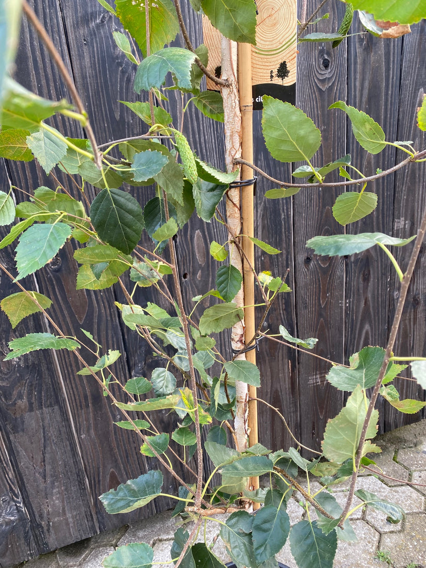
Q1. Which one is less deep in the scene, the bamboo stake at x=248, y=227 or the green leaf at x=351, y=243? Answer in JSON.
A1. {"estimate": "green leaf"}

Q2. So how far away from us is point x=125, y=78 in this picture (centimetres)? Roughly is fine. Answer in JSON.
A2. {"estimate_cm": 99}

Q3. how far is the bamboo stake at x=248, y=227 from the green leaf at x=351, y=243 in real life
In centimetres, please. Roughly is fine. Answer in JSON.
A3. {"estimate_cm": 28}

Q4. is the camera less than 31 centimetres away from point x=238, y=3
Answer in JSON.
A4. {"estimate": false}

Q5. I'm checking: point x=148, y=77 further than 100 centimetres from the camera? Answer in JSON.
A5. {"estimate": false}

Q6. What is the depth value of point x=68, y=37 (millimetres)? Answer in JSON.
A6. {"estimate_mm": 935}

